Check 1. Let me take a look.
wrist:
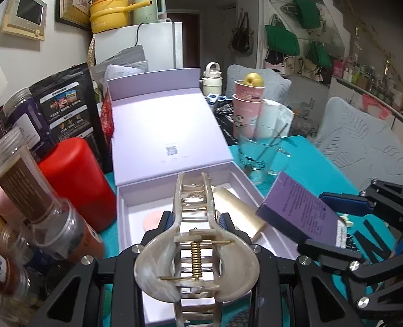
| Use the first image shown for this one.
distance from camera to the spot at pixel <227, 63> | 241.3 cm |
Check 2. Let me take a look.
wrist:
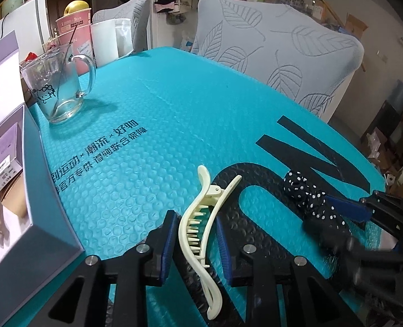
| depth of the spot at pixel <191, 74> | 27.3 cm |
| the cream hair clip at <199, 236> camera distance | 11.2 cm |
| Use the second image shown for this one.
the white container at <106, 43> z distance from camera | 27.5 cm |
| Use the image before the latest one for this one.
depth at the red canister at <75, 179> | 18.7 cm |
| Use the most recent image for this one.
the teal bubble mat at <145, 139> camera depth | 17.1 cm |
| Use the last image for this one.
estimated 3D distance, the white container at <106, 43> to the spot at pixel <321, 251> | 50.7 cm |
